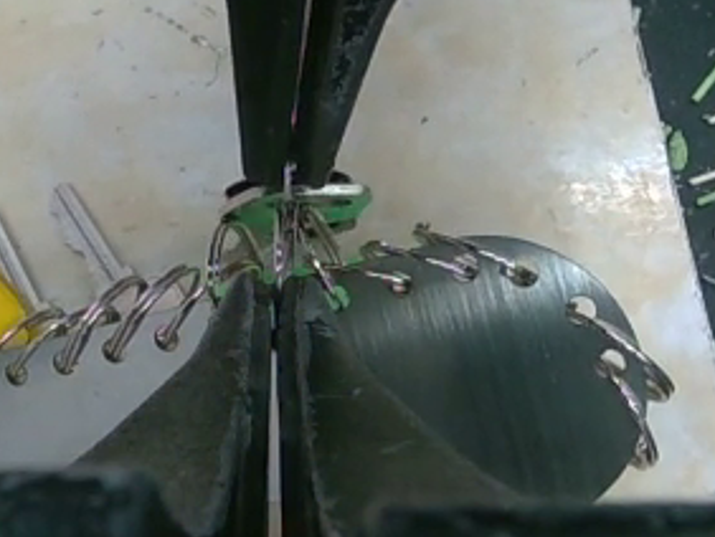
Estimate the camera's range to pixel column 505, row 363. about 15.0 centimetres
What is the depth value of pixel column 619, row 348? about 14.9 centimetres
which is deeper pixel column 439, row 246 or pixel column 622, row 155 pixel column 622, row 155
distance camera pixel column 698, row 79 about 22.5 centimetres
